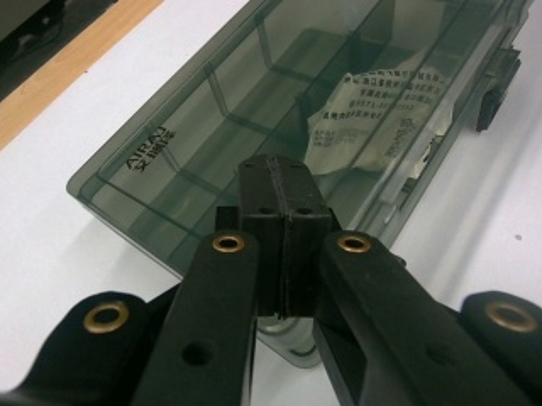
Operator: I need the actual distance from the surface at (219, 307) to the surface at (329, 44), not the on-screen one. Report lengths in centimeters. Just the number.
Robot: 23.3
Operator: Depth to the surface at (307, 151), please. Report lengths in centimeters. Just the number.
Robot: 17.8
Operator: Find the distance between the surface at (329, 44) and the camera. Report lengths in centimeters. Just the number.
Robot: 25.2
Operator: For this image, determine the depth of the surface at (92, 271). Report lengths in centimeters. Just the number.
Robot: 19.5
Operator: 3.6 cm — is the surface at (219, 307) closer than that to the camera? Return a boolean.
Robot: False
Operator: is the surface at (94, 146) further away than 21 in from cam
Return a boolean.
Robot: False
